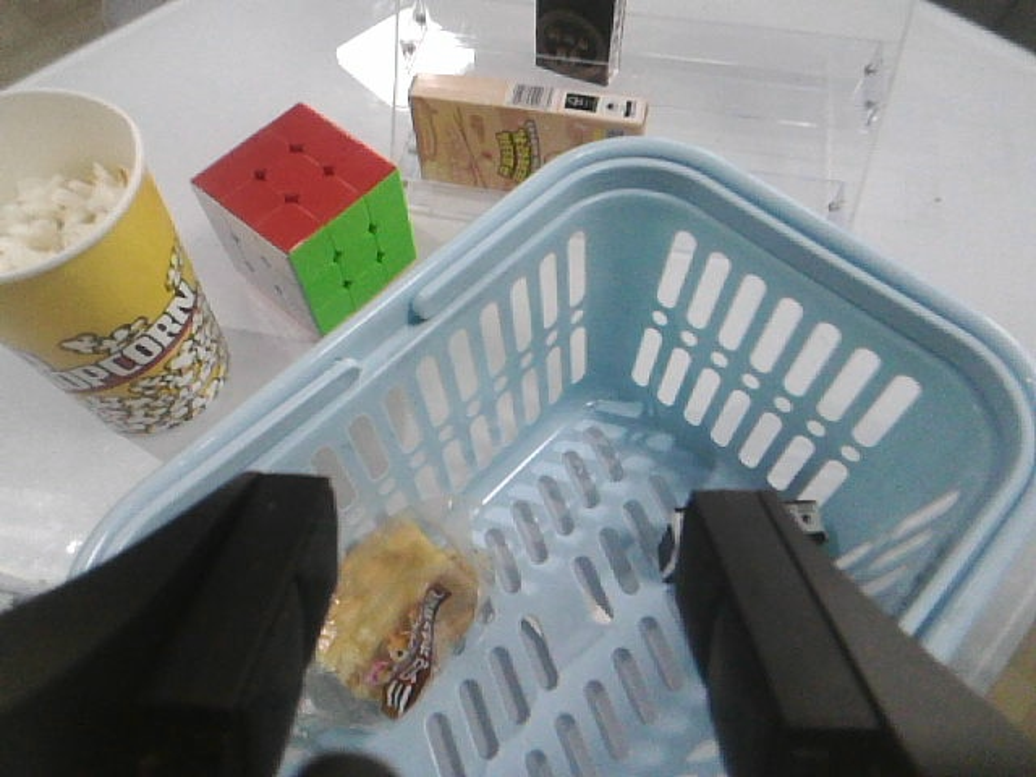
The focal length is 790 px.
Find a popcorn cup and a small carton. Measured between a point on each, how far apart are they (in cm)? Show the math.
Popcorn cup: pixel (97, 275), depth ≈ 36.1 cm
Small carton: pixel (518, 131), depth ≈ 53.0 cm
Gap across the image ≈ 22.0 cm
Depth gap = 53.0 - 36.1 = 16.9 cm
Distance = √(gap across the image² + depth gap²) = √(22.0² + 16.9²) = 27.7 cm
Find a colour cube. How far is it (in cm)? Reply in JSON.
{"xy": [316, 212], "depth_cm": 46.3}
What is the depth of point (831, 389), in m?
0.379
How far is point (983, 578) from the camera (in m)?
0.250
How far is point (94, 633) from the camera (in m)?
0.072
